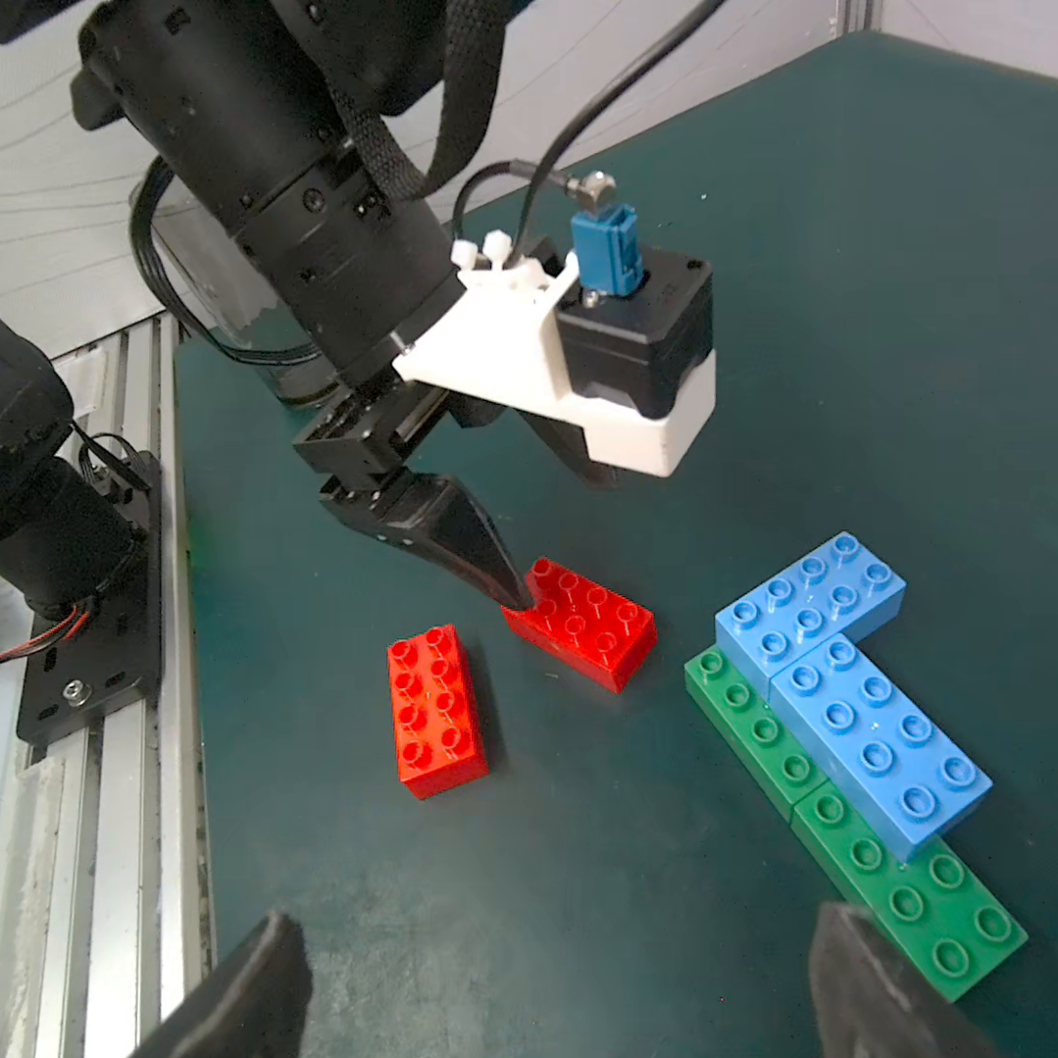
**Question:** If I want a cropped picture showing the green building block seen at <739, 717> without the blue brick seen at <903, 774>, should I cut from the left or right side?
**Answer:** right

**Question:** If the green building block seen at <739, 717> and the green brick seen at <942, 917> swapped places, which one would move leftward in the picture, the green building block seen at <739, 717> or the green brick seen at <942, 917>?
**Answer:** the green brick

**Question:** Sorting the green brick seen at <942, 917> and the green building block seen at <739, 717> by pixel row counted from the top, smallest first, which ends up first in the list: the green brick seen at <942, 917> or the green building block seen at <739, 717>?
**Answer:** the green building block

**Question:** A puck slides from the green brick seen at <942, 917> horizontally toward the right border of the image. Will it go over the image's central vertical line?
**Answer:** no

